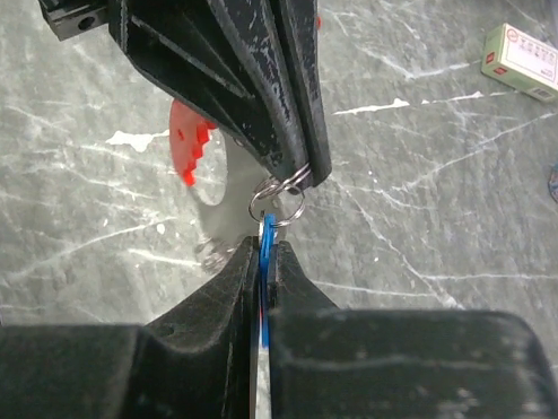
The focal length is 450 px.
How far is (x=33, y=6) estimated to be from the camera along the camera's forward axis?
372 millimetres

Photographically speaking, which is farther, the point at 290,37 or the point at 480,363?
the point at 290,37

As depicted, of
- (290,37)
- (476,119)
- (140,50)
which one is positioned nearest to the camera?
(290,37)

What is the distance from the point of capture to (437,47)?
525 millimetres

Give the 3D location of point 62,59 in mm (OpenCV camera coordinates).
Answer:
(-186, -130, 378)

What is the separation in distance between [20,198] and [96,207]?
5.8 centimetres

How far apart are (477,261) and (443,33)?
280 millimetres

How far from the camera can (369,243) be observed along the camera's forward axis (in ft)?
1.56

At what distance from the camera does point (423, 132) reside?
50.9 centimetres

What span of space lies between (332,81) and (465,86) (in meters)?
0.19

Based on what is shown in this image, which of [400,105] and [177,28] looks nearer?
[177,28]

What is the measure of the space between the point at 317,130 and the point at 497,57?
477mm

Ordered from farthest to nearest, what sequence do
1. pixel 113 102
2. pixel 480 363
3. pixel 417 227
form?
pixel 417 227 > pixel 113 102 > pixel 480 363

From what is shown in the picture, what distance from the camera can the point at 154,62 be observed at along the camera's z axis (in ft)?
0.51

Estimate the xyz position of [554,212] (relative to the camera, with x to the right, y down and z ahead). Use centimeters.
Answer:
(36.4, 0.4, 57.7)

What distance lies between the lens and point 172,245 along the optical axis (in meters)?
0.40

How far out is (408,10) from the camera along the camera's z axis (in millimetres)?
513

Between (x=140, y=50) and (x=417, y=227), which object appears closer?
(x=140, y=50)

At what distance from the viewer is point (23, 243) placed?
0.36 m

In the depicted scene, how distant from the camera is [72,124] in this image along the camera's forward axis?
37.8 cm

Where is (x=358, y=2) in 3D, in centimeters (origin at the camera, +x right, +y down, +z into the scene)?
(9.0, -23.3, 48.9)

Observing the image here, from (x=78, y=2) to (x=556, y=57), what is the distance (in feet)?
1.95

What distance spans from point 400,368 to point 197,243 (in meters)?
0.39
